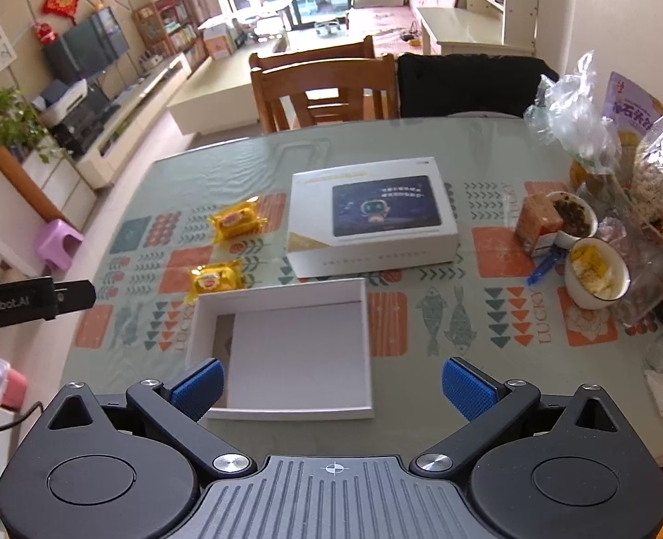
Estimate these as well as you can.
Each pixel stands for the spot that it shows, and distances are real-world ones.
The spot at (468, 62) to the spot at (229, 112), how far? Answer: Approximately 190.2 cm
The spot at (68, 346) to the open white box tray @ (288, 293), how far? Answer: Approximately 186.0 cm
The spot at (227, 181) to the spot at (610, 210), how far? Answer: Approximately 78.9 cm
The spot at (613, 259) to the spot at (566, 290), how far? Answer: Approximately 9.9 cm
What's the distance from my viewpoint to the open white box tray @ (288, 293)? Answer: Approximately 48.5 cm
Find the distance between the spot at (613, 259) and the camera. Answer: Approximately 40.2 cm
